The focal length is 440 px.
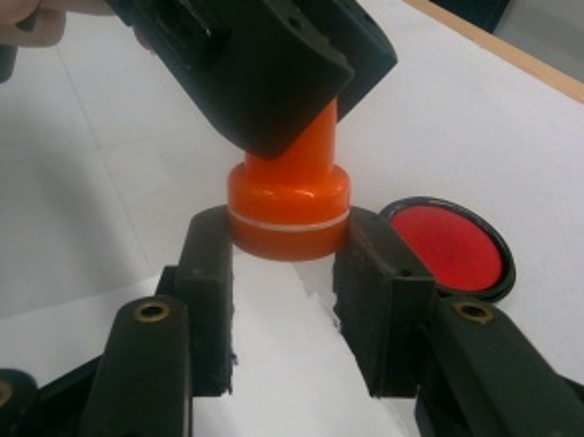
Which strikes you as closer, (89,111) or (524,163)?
(89,111)

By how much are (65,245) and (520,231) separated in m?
0.24

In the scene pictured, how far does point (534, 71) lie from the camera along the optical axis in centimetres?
47.7

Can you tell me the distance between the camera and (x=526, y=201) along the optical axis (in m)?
0.28

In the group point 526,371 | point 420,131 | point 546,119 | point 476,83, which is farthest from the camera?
point 476,83

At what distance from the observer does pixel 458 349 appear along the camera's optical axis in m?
0.06

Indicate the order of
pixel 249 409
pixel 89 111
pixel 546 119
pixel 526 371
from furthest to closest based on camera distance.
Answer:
pixel 546 119 → pixel 89 111 → pixel 249 409 → pixel 526 371

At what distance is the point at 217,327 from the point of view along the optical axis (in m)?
0.07

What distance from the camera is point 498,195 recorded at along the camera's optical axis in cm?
28.0

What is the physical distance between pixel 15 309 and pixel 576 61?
178.2 centimetres

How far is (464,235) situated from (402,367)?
0.547 feet

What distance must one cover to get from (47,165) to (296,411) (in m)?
0.18

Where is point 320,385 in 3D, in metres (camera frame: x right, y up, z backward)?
(0.010, -0.065, -0.171)

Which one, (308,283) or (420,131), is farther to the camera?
(420,131)

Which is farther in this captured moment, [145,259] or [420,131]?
[420,131]

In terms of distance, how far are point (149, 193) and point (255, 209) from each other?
0.16 meters

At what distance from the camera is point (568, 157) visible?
0.33 metres

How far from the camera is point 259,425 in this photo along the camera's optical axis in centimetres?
15.5

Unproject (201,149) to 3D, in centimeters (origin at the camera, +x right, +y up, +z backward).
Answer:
(-5.5, 4.2, -25.9)

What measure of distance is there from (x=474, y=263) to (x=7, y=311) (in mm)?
208

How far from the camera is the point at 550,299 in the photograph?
0.23 m

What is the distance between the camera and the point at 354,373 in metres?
0.18

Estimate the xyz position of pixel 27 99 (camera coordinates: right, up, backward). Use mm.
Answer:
(-170, 77, -262)
